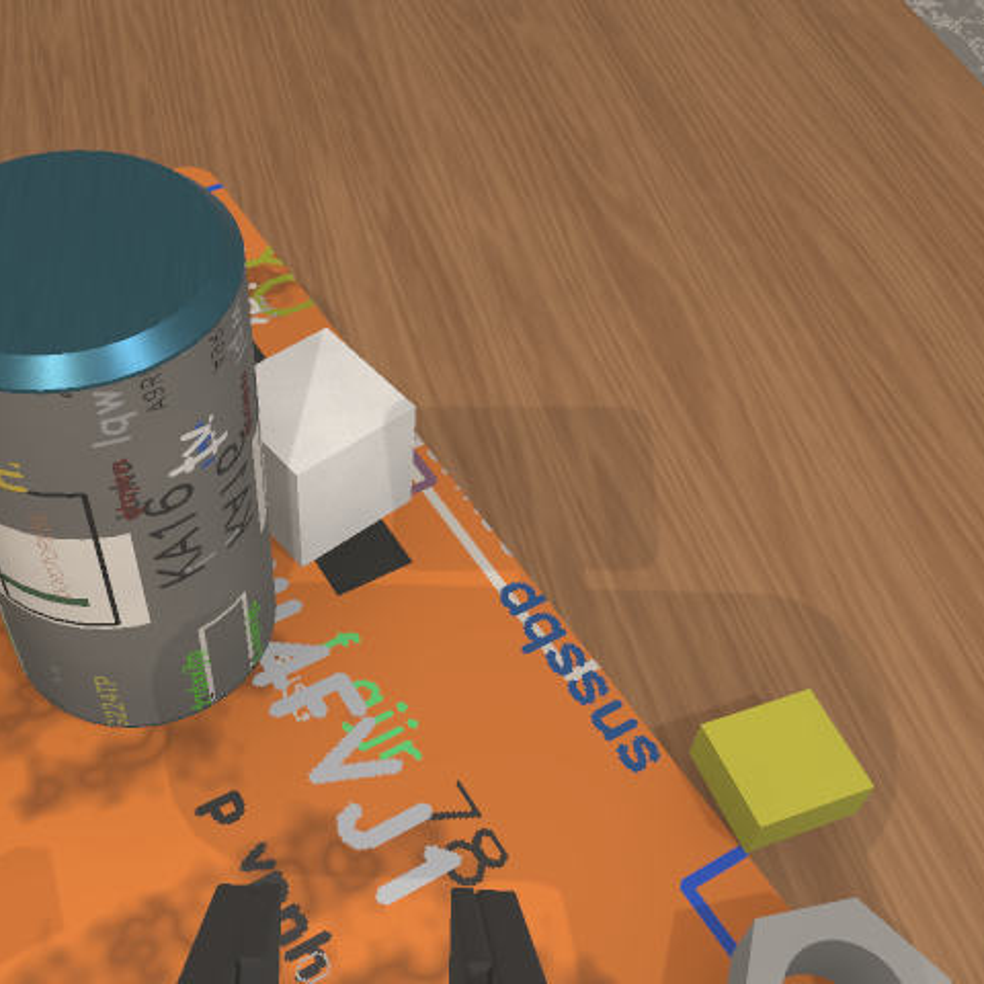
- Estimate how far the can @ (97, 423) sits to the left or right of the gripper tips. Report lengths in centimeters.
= left 4.7
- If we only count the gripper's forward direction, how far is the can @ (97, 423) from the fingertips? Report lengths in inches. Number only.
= 3.3
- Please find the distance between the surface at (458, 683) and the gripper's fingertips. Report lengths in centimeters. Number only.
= 17.7
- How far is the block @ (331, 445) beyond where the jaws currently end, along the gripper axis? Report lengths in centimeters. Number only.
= 17.5
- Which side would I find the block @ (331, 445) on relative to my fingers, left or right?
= left
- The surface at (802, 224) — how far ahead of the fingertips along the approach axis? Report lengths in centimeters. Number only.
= 29.7
